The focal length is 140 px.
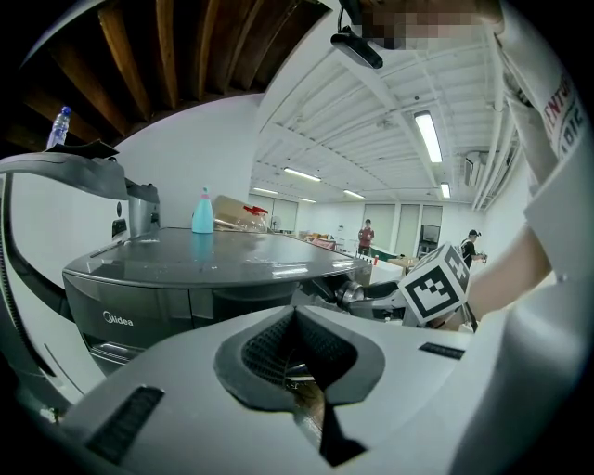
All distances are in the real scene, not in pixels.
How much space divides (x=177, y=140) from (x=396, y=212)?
5.769 metres

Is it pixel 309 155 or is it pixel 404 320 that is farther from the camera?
pixel 309 155

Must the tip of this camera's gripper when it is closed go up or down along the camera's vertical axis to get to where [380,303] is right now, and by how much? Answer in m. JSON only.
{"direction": "down", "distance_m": 0.049}

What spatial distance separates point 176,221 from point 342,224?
4.914 meters

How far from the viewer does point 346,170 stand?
136.69 inches

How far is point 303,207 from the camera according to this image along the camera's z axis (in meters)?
5.658

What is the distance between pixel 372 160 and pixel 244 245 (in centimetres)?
360.0

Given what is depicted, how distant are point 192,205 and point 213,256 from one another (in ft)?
4.700

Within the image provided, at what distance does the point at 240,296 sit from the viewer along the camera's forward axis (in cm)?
15.8

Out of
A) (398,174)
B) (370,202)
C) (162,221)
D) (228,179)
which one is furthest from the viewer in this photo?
(370,202)

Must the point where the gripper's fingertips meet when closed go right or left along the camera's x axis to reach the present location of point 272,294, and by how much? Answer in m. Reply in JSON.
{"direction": "left", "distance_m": 0.037}

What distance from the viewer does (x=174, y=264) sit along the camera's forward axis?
0.548 ft

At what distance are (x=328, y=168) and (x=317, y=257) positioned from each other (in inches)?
154.96

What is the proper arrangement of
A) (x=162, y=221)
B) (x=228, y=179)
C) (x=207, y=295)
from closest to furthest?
(x=207, y=295), (x=162, y=221), (x=228, y=179)

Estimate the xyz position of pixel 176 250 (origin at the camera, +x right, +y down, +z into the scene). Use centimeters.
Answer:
(-23.5, 2.5, 23.5)

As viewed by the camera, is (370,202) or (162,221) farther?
(370,202)

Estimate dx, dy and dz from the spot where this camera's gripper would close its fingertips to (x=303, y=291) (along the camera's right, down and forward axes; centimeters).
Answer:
(0.6, 3.0, 9.7)

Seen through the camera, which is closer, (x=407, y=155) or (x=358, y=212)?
(x=407, y=155)

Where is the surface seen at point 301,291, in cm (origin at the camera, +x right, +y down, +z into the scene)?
(1.1, 8.2, 20.5)

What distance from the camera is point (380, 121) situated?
4.009ft

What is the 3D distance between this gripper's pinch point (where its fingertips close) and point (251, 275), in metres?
0.101

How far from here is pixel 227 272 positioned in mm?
181

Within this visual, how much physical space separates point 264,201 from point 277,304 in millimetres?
6310

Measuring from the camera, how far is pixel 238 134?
1.382 m

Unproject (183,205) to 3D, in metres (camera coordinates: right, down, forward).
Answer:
(-1.136, -0.332, 1.212)

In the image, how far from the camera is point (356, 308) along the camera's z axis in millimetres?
216

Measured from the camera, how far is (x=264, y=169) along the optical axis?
424.0cm
